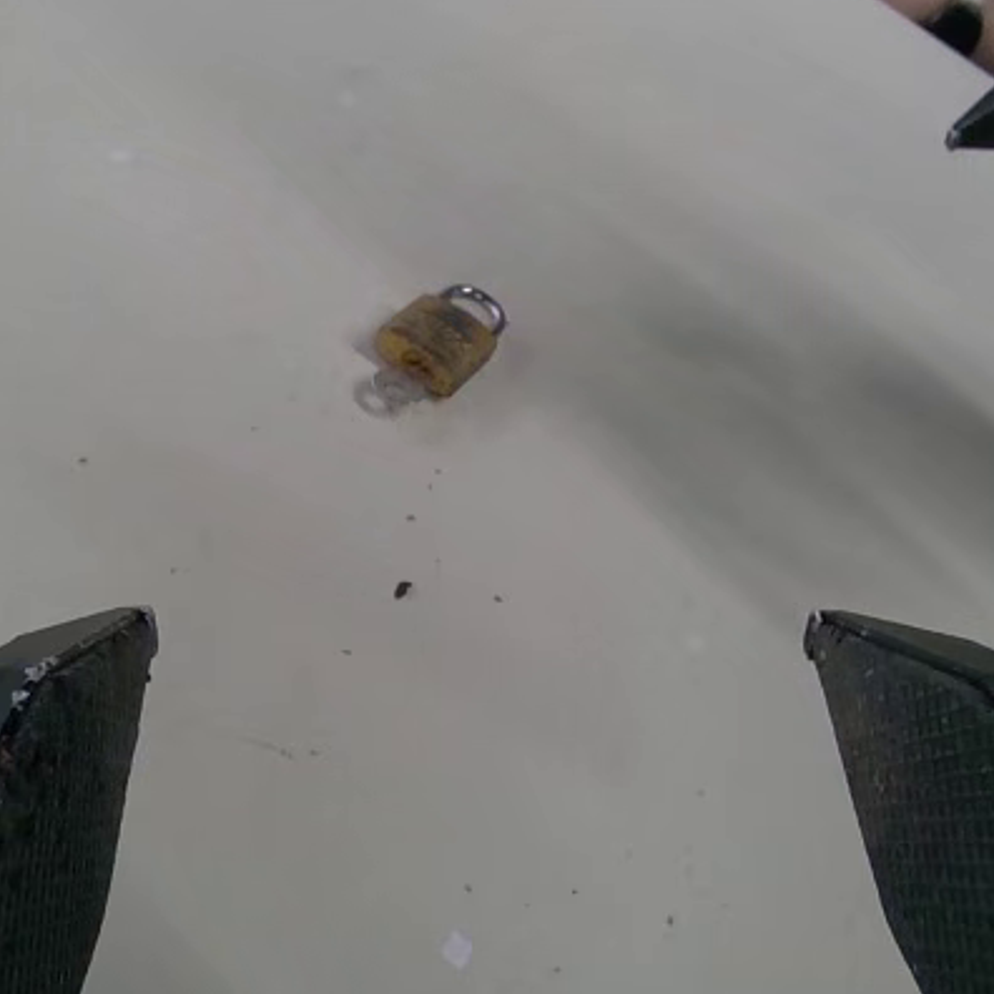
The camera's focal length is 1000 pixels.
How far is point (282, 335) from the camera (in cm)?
22.7
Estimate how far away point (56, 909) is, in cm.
7.5
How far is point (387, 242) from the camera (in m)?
0.26
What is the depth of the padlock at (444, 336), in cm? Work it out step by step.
True size ≈ 2.3 cm
Endpoints: (412, 304), (478, 370)
Size in the image = √((478 - 412)² + (370 - 304)²) = 93 px
Distance = focal length × true size / size in the image = 1000 × 2.3 / 93 = 24.7 cm
